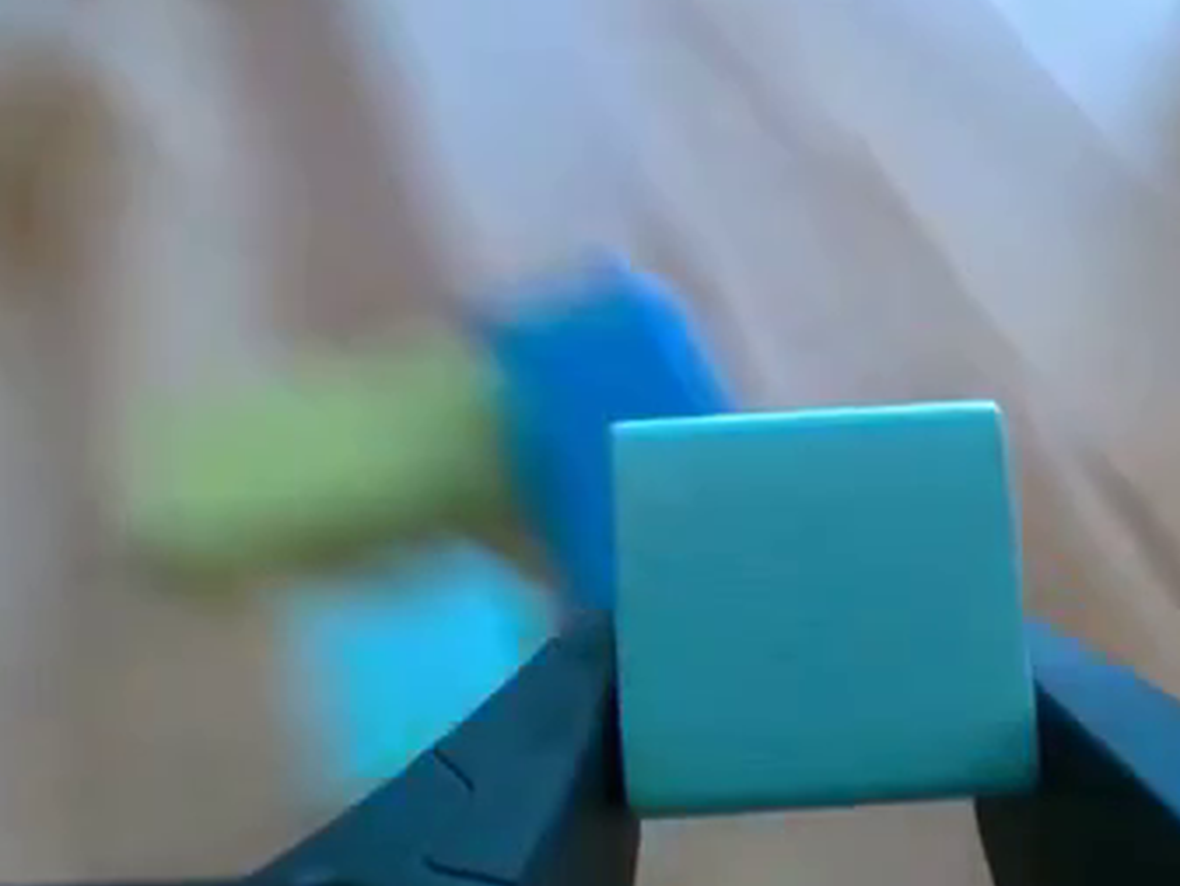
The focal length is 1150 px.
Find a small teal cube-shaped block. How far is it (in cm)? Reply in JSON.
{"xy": [821, 642], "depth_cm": 8.3}
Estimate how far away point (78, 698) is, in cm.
18.4
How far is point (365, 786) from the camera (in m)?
0.144
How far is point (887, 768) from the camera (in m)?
0.082
